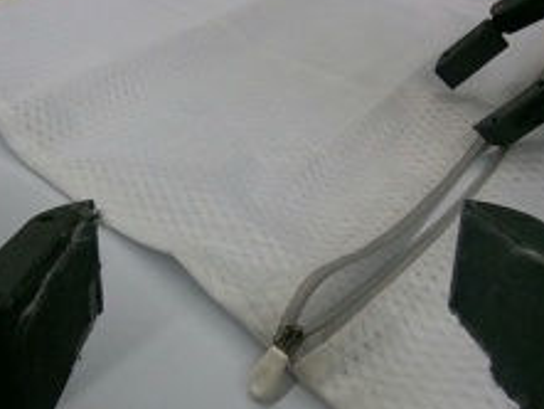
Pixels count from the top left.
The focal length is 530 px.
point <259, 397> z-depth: 0.19 meters
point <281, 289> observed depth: 0.22 meters
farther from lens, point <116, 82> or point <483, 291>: point <116, 82>
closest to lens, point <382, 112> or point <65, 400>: point <65, 400>
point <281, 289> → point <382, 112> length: 0.16 meters
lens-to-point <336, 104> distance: 0.34 meters
